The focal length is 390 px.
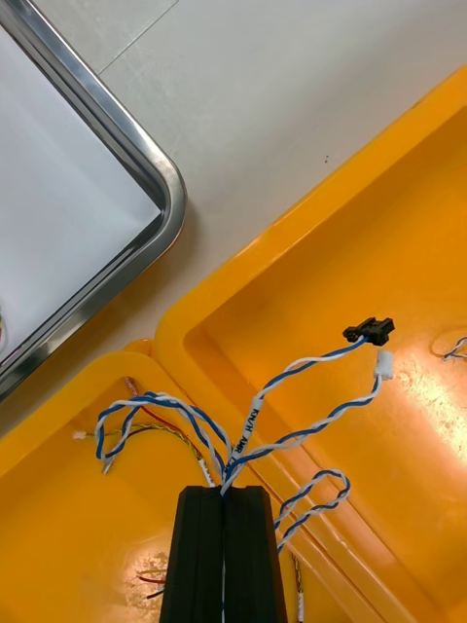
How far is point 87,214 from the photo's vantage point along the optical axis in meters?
0.261

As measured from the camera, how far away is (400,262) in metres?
0.267

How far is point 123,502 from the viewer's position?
0.290 metres

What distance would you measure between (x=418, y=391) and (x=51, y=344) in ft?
0.844

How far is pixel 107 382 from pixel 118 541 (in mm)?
163

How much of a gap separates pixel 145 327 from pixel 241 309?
70 millimetres

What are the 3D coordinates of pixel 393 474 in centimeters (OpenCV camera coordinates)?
(12.7, 12.3, 28.6)

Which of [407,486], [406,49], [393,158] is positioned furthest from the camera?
[407,486]

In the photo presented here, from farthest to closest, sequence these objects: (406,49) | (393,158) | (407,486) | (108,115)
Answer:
(407,486), (406,49), (108,115), (393,158)

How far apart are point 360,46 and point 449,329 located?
202mm

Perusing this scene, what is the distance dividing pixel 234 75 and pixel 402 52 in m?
0.111

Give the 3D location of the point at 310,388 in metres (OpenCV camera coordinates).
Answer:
(0.062, 0.056, 0.278)

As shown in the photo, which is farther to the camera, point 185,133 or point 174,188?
point 185,133

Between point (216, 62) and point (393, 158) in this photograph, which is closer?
point (393, 158)

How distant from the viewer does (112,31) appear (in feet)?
0.816

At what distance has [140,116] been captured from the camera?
25.6 centimetres

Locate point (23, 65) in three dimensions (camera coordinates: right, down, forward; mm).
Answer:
(-132, -161, 250)

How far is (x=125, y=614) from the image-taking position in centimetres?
30.2

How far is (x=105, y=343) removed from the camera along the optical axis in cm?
27.7

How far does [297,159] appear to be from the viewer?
26.0 cm

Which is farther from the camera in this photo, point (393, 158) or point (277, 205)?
point (277, 205)

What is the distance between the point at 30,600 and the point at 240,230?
1.085ft

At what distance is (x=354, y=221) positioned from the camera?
26.3 centimetres
